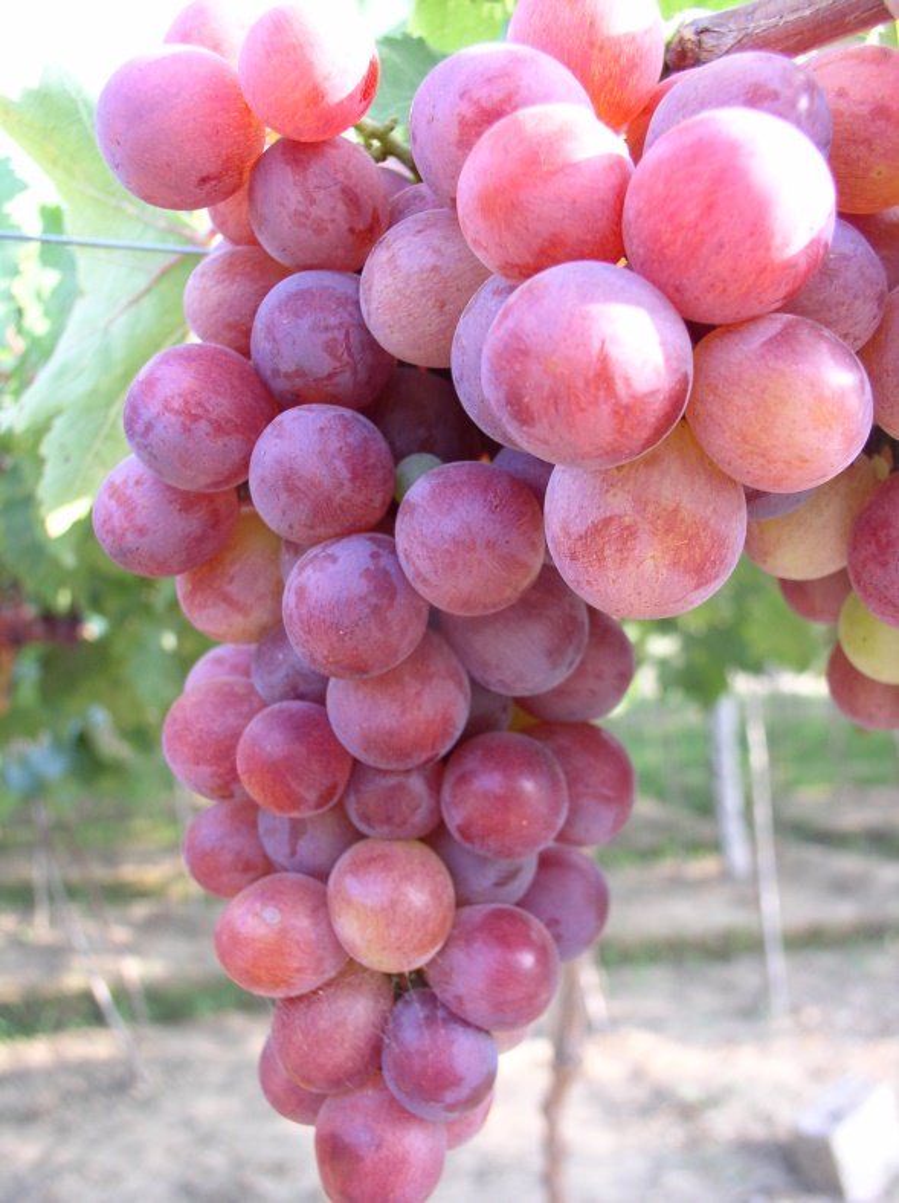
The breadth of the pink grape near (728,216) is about 2.5 cm.
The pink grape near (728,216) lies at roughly 18.0 cm from the camera.
